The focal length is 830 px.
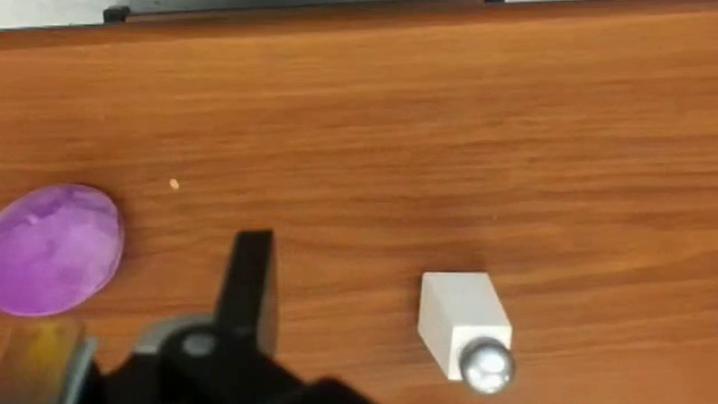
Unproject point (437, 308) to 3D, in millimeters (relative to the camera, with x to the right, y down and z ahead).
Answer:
(41, 55, 434)

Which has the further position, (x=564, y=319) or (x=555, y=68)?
(x=564, y=319)

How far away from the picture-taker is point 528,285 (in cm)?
46.4

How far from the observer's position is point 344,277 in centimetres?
45.2

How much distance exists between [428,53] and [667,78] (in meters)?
0.129

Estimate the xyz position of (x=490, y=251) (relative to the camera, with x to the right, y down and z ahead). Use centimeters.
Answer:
(7.2, 2.7, 45.6)

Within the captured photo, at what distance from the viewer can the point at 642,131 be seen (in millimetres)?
444

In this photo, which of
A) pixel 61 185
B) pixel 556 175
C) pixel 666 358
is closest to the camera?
pixel 61 185

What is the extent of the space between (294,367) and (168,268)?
0.292ft

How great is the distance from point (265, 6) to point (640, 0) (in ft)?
2.391

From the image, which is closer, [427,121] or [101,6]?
[427,121]

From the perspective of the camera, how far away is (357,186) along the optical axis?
0.438 meters

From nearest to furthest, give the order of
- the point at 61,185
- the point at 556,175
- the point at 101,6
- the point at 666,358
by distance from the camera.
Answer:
the point at 61,185, the point at 556,175, the point at 666,358, the point at 101,6

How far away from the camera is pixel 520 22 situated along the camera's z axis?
42.1 cm

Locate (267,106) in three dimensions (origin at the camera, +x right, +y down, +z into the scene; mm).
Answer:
(-47, -49, 422)

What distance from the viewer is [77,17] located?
1095 millimetres

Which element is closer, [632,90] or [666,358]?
[632,90]

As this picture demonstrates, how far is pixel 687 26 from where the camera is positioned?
42.9 cm

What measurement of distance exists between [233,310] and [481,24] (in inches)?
12.72

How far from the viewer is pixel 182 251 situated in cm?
43.9

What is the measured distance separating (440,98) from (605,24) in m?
0.092

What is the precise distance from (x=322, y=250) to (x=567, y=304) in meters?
0.142

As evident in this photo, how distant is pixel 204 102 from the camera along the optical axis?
418 mm
